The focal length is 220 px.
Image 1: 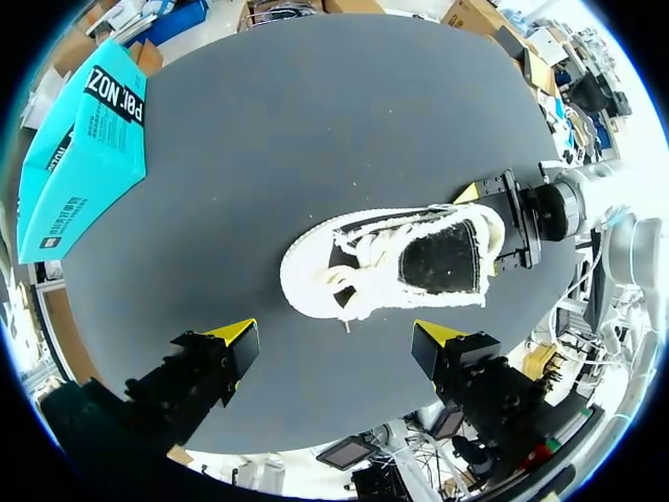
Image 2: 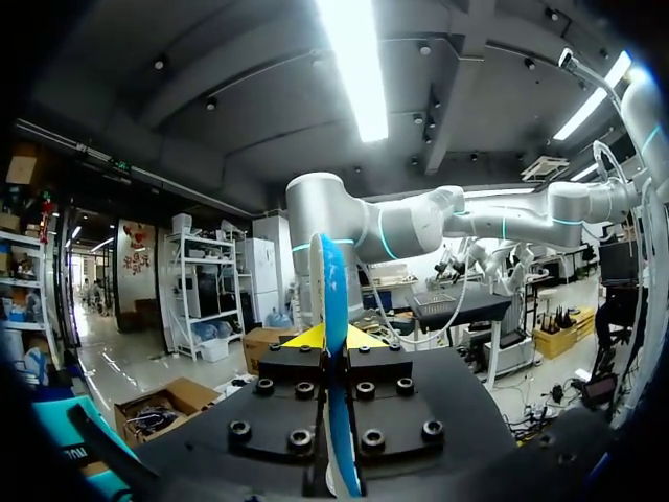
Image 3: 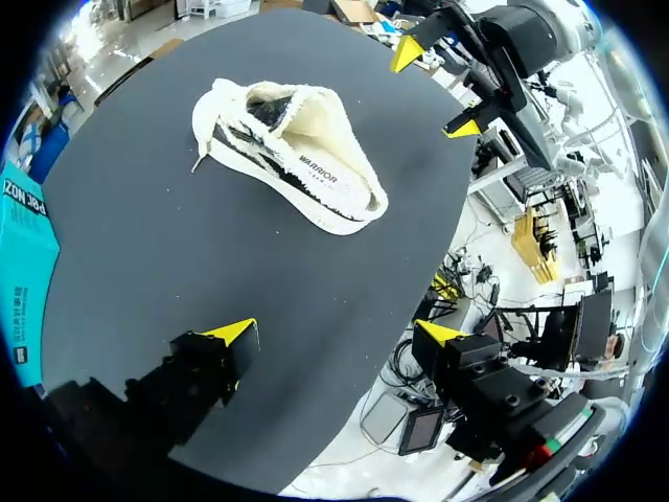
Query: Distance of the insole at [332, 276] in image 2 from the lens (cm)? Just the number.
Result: 10.2
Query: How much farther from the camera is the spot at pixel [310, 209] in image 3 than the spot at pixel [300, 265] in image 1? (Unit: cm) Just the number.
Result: 3.2
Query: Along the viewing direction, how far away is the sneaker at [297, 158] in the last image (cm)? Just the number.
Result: 17.0
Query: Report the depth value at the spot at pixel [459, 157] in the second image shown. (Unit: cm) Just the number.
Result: 425.5
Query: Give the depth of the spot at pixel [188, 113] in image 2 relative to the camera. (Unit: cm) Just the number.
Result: 215.7
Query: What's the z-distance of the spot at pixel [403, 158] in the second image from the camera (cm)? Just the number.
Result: 430.2
